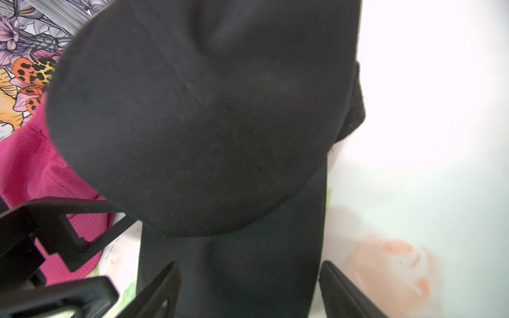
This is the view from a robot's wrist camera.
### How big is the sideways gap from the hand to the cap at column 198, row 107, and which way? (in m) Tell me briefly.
About 0.019 m left, I think.

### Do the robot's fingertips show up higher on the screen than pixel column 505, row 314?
Yes.

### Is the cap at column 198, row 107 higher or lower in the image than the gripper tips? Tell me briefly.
In the image, the cap at column 198, row 107 appears higher than the gripper tips.

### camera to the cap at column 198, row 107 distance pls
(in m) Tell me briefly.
0.065 m.

